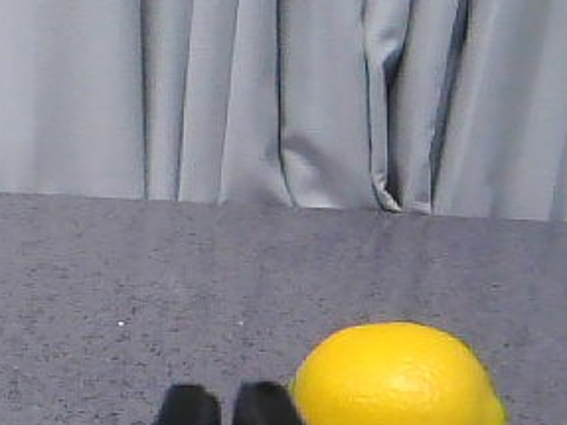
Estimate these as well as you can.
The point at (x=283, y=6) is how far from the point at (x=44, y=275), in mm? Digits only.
267
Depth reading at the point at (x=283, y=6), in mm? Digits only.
718
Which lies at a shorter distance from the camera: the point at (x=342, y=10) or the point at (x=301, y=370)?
point at (x=301, y=370)
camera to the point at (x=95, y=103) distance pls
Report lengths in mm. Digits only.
714
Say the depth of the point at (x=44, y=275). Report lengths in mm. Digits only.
612
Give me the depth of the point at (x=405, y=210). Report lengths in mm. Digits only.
786
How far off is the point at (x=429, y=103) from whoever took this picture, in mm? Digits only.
745
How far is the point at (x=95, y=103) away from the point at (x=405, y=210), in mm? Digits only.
260
